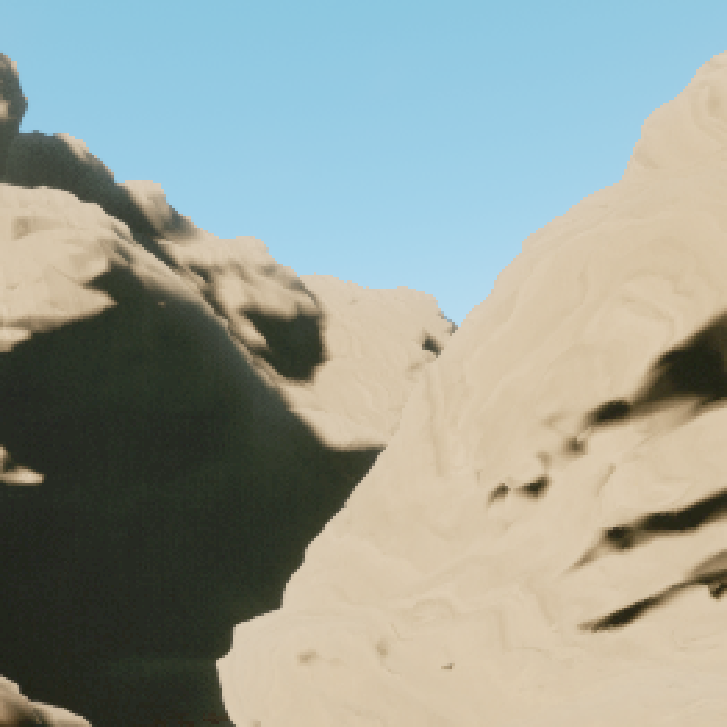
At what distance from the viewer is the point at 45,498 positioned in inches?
2154

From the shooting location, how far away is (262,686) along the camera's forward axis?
33521 mm

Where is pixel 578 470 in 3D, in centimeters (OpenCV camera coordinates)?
(713, 379, 3068)

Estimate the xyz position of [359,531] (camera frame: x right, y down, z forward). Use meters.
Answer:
(-0.28, 7.31, 37.46)

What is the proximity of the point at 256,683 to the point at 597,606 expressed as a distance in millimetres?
13955

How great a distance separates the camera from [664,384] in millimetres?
29881

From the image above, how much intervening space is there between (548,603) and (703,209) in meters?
14.2

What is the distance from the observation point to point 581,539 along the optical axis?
30.4 meters

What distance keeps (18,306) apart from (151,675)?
1075 inches

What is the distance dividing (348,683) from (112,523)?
1292 inches

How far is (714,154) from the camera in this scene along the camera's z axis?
133 ft

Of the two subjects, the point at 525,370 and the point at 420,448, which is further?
the point at 420,448

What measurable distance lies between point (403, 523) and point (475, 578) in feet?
17.6

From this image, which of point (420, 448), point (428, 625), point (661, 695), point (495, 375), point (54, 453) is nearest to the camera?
point (661, 695)

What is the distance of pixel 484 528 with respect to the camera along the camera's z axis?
3357cm

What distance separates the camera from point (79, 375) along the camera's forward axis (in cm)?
5964

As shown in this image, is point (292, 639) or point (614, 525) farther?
point (292, 639)

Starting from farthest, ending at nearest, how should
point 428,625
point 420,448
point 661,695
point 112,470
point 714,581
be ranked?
1. point 112,470
2. point 420,448
3. point 428,625
4. point 714,581
5. point 661,695

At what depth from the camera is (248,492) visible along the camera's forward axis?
72185mm

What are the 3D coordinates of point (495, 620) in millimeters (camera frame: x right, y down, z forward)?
(4367, 8807, 29857)

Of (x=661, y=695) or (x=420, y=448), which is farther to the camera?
(x=420, y=448)

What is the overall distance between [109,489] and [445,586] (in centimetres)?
3396

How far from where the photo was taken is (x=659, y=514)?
1160 inches
